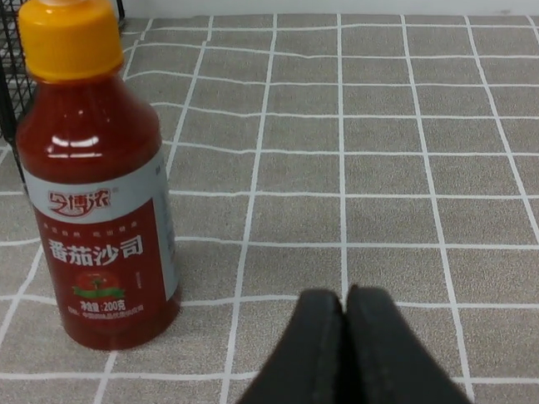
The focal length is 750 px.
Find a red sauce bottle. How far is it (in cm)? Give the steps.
Position in the image: (87, 138)
Edges: (17, 147), (156, 115)
Apparent span = sqrt((156 - 17)^2 + (147 - 115)^2) = 143 px
Physical span ≈ 5.1 cm
Depth = focal length * physical span / apparent span = 750 * 5.1 / 143 = 26.7 cm
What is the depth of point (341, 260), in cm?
36.9
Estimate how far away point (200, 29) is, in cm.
57.1
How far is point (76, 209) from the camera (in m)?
0.279
